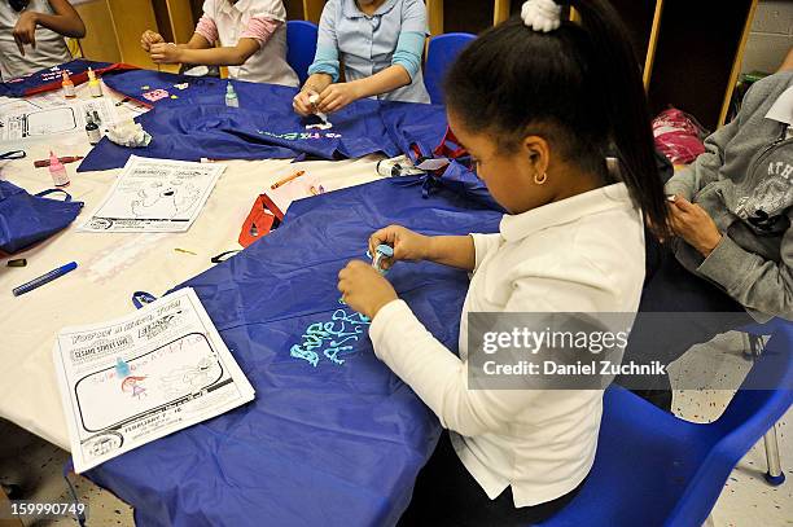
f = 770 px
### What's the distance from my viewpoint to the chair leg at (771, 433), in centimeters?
About 144.6 cm.

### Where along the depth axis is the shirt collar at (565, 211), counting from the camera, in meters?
About 0.865 m.

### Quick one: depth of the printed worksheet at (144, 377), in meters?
About 0.970 m.

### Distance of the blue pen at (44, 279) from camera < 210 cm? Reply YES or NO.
YES.

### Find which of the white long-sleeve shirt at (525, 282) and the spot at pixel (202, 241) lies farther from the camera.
The spot at pixel (202, 241).

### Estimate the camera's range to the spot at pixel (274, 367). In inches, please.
About 38.6 in.

